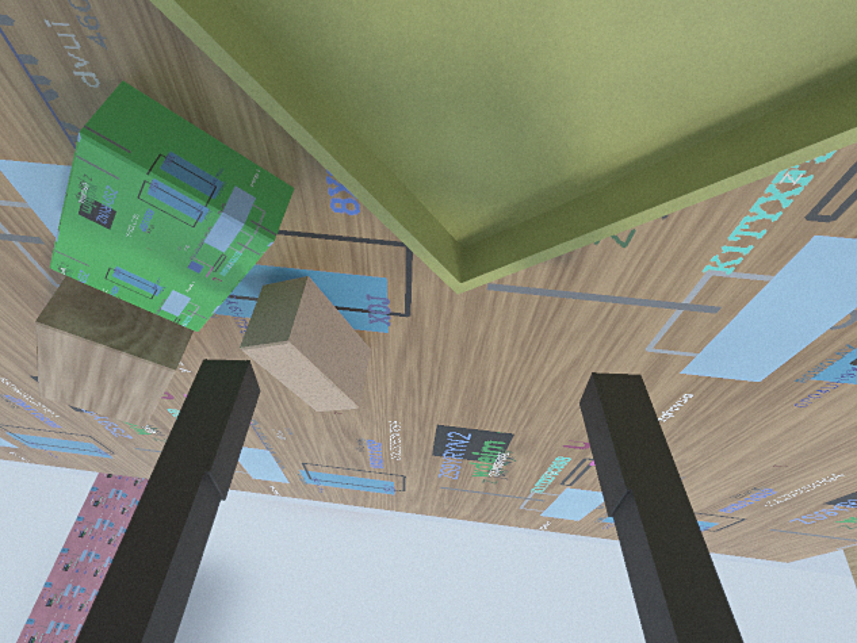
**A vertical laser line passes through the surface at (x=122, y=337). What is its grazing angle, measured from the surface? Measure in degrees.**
0 degrees

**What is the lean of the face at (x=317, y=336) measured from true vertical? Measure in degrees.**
0 degrees

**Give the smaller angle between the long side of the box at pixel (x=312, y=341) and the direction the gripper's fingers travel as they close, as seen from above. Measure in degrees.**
67 degrees

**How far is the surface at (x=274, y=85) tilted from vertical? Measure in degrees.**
0 degrees

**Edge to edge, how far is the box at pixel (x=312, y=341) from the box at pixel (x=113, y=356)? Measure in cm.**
3.3cm

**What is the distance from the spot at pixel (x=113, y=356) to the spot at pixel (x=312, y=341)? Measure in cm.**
7.9cm

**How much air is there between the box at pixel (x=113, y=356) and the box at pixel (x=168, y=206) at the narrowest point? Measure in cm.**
1.4cm

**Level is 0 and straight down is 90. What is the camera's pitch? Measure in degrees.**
35 degrees

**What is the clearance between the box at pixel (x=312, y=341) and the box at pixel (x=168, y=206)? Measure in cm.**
1.4cm

